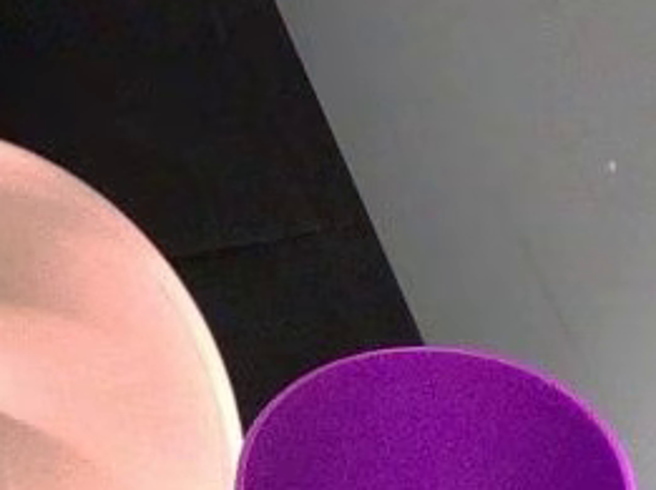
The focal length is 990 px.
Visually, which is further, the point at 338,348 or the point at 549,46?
the point at 549,46

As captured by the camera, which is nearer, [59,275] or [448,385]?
[448,385]

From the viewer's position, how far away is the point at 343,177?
49.4 cm

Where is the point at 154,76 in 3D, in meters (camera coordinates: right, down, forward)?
(-0.073, -0.071, 0.415)

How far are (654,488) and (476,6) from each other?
15.30 inches

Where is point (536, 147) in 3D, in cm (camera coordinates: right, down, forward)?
(16.0, -7.6, 75.1)

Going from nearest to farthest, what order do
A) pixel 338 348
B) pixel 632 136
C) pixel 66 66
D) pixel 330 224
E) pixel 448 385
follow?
pixel 448 385, pixel 66 66, pixel 338 348, pixel 330 224, pixel 632 136

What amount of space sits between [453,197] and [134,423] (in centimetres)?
55.9

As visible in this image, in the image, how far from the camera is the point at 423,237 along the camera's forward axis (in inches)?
31.99

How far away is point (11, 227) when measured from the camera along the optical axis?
0.250m

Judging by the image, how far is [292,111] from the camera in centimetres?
48.2

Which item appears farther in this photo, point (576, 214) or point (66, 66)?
point (576, 214)

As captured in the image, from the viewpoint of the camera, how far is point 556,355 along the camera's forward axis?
762 mm

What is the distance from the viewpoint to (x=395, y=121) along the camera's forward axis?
0.814 m

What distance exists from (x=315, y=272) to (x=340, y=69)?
43.1 cm

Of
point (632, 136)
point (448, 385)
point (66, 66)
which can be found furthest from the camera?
point (632, 136)

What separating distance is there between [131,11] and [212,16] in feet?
0.180

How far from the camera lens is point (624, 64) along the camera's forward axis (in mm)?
709

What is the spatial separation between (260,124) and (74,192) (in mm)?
215

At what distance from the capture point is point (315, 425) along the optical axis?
157 millimetres

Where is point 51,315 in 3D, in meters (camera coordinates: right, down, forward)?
(-0.073, 0.018, 0.267)

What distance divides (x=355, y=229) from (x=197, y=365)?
8.86 inches

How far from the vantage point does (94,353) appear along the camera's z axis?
26.7cm
